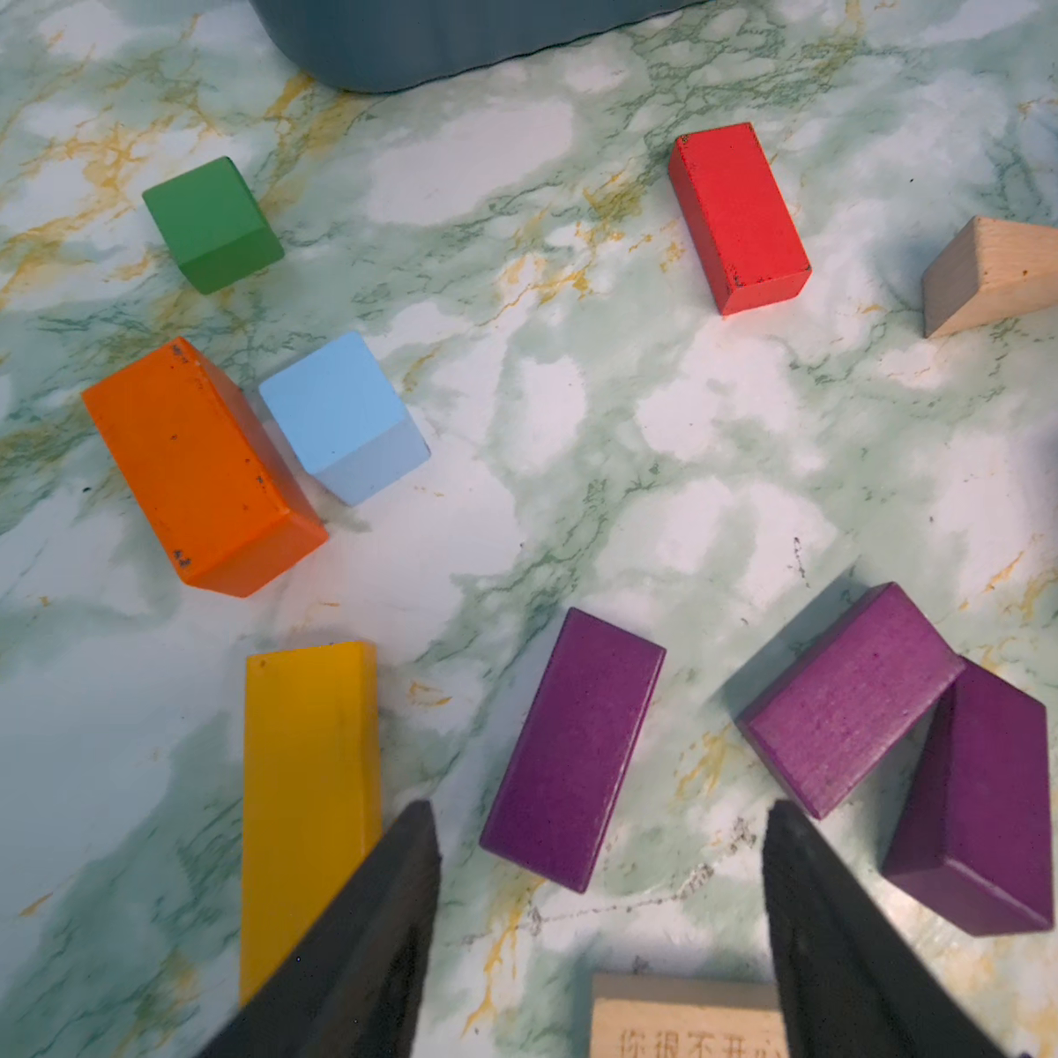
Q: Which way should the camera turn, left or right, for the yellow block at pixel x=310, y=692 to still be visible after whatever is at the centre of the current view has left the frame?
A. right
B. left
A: B
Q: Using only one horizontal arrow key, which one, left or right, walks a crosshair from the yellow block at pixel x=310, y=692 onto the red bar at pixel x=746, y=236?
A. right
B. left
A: A
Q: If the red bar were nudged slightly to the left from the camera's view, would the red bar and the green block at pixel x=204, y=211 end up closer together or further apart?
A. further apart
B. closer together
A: B
